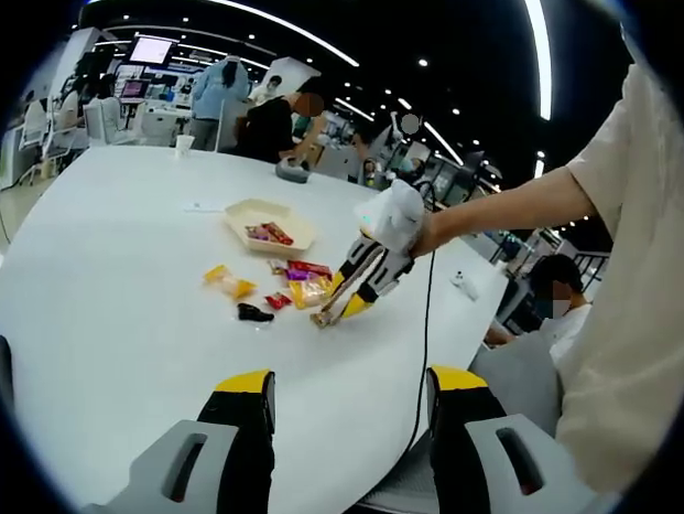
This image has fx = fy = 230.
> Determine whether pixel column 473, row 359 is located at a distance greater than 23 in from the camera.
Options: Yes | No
No
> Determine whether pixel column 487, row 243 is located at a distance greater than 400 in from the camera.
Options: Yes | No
No
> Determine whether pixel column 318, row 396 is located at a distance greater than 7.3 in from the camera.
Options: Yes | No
Yes
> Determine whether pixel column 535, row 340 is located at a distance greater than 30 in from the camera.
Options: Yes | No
No
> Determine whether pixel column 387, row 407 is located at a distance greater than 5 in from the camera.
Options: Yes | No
Yes
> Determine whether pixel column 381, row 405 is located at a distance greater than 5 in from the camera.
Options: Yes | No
Yes
